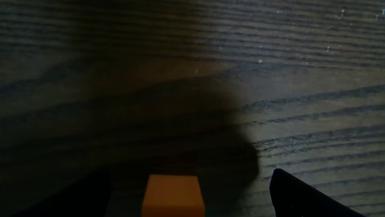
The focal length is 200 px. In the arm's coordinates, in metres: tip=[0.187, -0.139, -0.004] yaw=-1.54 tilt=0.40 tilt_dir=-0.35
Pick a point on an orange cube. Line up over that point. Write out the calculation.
Orange cube: at (173, 194)
Where the gripper would land: (188, 181)
Gap right in the picture ≈ -0.008 m
Gap up in the picture ≈ 0.000 m
Picture right, in the arm's axes = (cos(yaw), sin(yaw)) = (cos(-1.54), sin(-1.54)) = (0.031, -1.000)
Picture up, in the arm's axes = (-sin(yaw), cos(yaw)) = (1.000, 0.031)
Move = gap right × picture right + gap up × picture up = -0.008 × (0.031, -1.000) + 0.000 × (1.000, 0.031) = (0.000, 0.008) m
Goal = tip + move = (0.187, -0.139) + (0.000, 0.008) = (0.187, -0.131) m
Length of the move = √(0.000² + 0.008²) = 0.008 m
Lined up already (within 0.02 m)? 0.008 < 0.02, so yes
